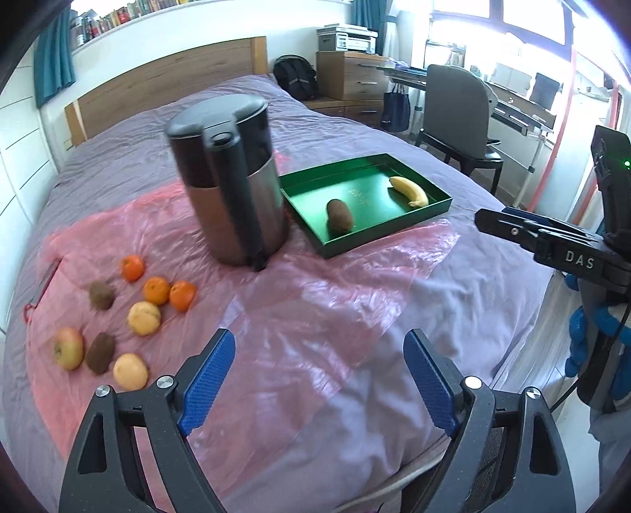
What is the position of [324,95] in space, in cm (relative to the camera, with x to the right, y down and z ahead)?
(7.1, -140.1, 162.9)

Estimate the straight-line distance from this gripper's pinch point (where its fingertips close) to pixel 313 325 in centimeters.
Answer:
15.6

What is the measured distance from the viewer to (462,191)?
0.48 meters

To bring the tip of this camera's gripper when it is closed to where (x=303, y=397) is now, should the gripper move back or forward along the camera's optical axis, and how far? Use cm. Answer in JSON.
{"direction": "forward", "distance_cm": 10.1}

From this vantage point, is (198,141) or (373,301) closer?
(198,141)

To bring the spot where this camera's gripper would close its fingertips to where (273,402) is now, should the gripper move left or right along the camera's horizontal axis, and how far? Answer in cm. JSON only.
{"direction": "left", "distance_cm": 4.4}

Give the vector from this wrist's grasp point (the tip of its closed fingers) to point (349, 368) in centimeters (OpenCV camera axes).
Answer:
(3.9, 8.1, 12.6)

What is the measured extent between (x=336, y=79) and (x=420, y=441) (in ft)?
6.69

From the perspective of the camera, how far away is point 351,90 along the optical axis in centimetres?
147.8

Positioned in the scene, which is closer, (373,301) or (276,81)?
(373,301)

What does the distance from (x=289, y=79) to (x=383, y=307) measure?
70.24 inches

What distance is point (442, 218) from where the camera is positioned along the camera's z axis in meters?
0.41

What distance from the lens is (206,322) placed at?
0.938ft

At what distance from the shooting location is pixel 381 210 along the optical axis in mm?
436

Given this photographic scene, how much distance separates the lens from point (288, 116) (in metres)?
0.85

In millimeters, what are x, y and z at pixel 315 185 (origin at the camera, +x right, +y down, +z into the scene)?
(-1, -170, 492)

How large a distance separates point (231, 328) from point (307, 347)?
99 millimetres

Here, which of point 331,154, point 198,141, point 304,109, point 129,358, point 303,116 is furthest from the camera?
point 304,109

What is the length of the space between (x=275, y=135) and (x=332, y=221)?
0.51m

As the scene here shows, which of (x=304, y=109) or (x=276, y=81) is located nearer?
(x=304, y=109)

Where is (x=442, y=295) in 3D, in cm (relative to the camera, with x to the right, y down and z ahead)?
(17.4, 4.1, 30.0)

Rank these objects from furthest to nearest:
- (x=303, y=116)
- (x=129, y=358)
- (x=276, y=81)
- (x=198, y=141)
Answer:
(x=276, y=81), (x=303, y=116), (x=129, y=358), (x=198, y=141)

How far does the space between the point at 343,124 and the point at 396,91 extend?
3.612ft

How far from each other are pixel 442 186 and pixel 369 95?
5.236 feet

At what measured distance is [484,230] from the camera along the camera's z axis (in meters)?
0.15

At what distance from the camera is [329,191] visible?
47.6cm

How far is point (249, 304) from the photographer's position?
0.31 metres
